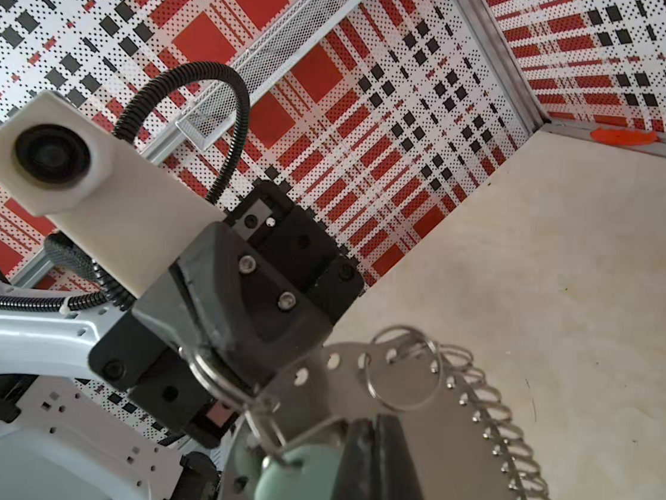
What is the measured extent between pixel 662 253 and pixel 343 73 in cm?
54.1

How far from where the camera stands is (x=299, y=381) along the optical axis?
101 mm

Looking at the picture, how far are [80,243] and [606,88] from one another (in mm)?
708

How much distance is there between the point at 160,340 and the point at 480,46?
75.8 centimetres

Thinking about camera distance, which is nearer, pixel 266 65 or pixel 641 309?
pixel 641 309

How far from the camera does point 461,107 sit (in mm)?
754

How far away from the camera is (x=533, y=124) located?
764 millimetres

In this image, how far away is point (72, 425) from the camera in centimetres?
44.0

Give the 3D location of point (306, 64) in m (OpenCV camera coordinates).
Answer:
(-0.043, -0.303, 0.687)

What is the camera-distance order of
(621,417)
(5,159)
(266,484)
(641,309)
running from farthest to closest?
1. (641,309)
2. (621,417)
3. (5,159)
4. (266,484)

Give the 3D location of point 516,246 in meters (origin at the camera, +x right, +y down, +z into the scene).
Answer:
(0.275, -0.006, 0.571)

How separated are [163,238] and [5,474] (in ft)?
3.321

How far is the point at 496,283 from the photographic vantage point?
1.822 ft

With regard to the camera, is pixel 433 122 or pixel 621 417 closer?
pixel 621 417

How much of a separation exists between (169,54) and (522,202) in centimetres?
61.0

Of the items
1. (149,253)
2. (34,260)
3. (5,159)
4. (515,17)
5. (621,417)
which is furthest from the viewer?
(34,260)

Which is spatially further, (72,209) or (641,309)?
(641,309)

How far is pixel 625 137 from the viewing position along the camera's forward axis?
1.850 ft

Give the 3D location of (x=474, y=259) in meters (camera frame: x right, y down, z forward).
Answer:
(0.226, 0.013, 0.616)

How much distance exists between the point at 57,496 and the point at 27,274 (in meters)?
0.501

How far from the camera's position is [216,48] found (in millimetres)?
658

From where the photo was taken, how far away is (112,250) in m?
0.173

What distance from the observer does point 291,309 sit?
16.5 centimetres
